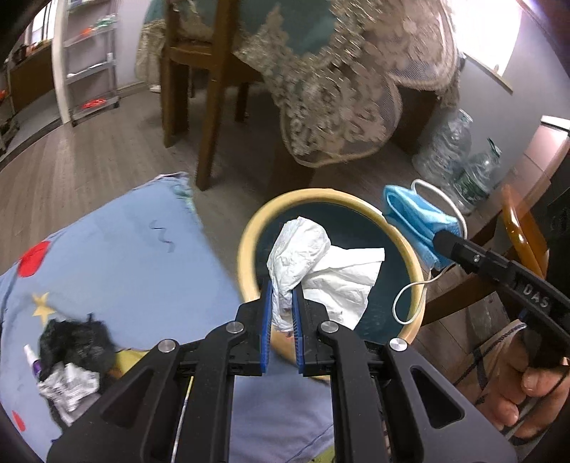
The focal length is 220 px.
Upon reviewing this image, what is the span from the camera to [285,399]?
177mm

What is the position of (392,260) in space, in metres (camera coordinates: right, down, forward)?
(0.177, 0.043, 0.322)

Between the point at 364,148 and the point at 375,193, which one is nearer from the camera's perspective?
the point at 364,148

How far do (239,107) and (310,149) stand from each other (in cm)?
75.6

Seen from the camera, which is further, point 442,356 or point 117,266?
point 442,356

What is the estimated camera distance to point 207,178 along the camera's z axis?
24.05 inches

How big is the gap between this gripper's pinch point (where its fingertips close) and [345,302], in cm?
3.9

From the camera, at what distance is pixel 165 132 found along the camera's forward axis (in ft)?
2.279

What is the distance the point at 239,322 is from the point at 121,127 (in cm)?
116.8

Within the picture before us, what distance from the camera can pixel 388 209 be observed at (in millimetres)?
175

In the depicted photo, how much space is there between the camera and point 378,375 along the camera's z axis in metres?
0.060

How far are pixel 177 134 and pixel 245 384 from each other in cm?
91.1

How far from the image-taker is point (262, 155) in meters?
0.805

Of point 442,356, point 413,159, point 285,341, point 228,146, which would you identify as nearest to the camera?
point 285,341

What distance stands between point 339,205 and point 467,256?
0.782 feet

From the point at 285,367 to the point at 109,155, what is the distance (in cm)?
95.5

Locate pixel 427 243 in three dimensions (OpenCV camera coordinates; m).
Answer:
(0.115, 0.008, 0.146)

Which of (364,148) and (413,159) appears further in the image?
(413,159)

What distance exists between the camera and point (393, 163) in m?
1.034

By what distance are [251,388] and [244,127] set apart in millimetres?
982

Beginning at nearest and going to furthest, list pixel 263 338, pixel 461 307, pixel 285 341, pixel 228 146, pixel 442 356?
1. pixel 263 338
2. pixel 285 341
3. pixel 461 307
4. pixel 442 356
5. pixel 228 146

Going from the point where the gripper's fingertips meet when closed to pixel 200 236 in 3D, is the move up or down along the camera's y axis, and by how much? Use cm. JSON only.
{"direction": "up", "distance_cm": 3.1}

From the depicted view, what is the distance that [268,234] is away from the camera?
11.17 inches

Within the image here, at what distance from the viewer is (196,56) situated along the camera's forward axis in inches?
14.57

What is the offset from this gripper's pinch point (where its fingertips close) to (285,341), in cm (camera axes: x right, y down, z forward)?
(0.3, 6.7, 5.9)

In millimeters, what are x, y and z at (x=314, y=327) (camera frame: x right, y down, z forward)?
(12, 36, 78)

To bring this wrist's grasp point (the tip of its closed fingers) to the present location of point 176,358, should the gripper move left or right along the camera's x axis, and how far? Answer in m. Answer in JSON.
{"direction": "left", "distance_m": 0.035}
